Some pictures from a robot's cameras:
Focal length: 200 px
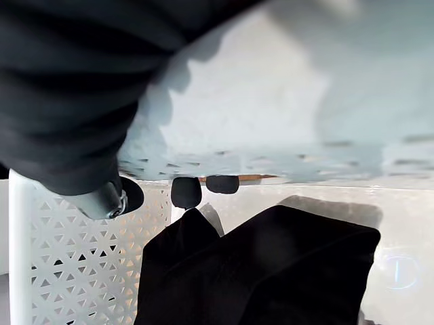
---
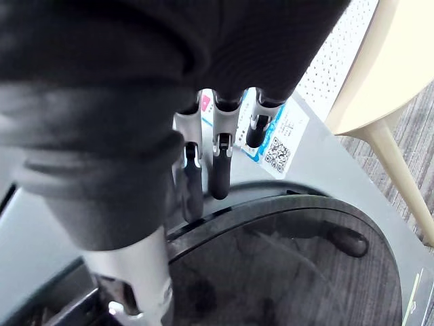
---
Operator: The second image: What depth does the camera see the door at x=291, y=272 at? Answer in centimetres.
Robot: roughly 16.3 centimetres
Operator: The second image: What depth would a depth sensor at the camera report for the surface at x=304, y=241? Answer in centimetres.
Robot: roughly 17.4 centimetres
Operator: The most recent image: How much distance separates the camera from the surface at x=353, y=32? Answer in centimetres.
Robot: roughly 30.1 centimetres
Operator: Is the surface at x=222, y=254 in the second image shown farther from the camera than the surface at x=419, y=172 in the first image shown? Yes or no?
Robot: yes
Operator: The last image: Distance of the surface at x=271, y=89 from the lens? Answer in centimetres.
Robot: roughly 7.9 centimetres
